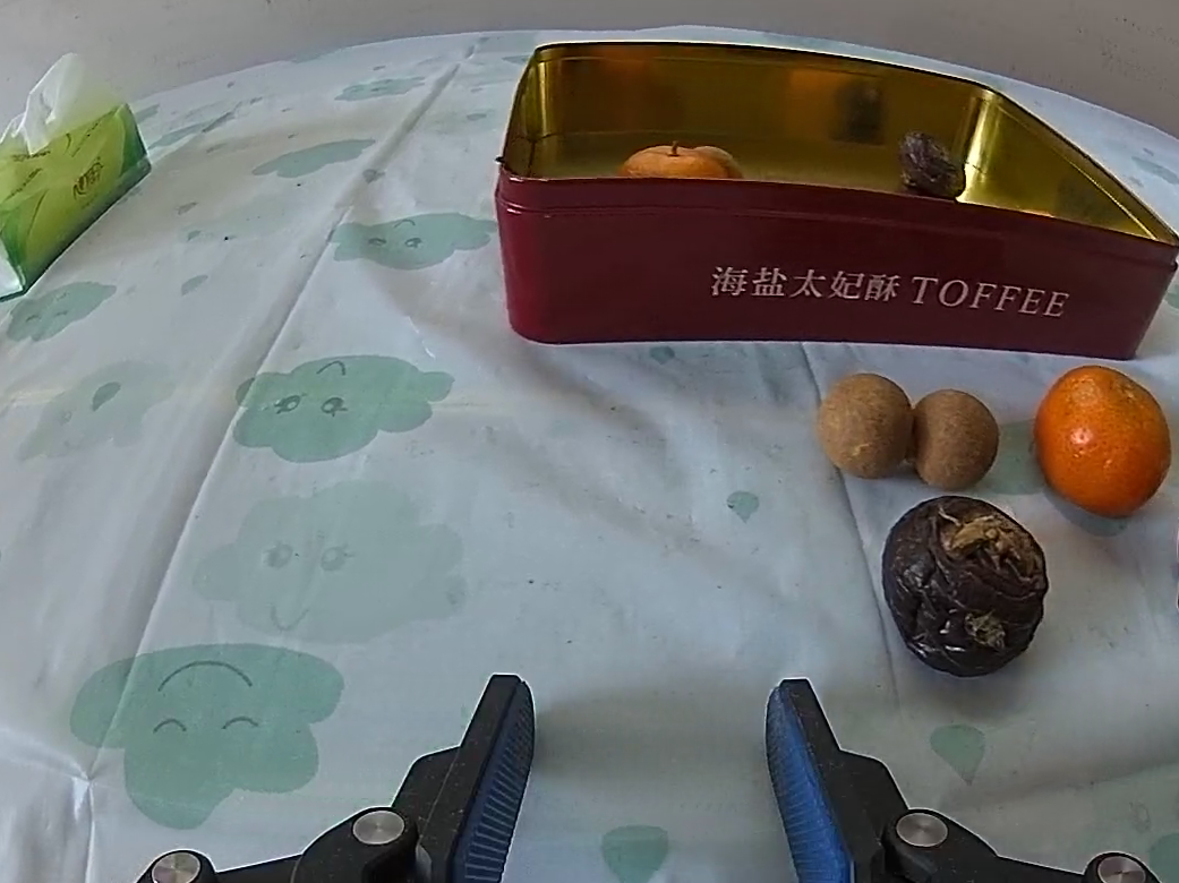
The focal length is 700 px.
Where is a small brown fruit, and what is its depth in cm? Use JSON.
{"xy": [865, 414], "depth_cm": 15.7}
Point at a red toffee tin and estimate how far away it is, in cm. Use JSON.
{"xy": [1048, 256], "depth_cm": 18.1}
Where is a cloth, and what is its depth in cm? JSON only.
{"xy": [142, 557], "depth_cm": 14.6}
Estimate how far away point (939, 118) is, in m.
0.303
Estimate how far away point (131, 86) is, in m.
0.544
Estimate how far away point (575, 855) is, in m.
0.111
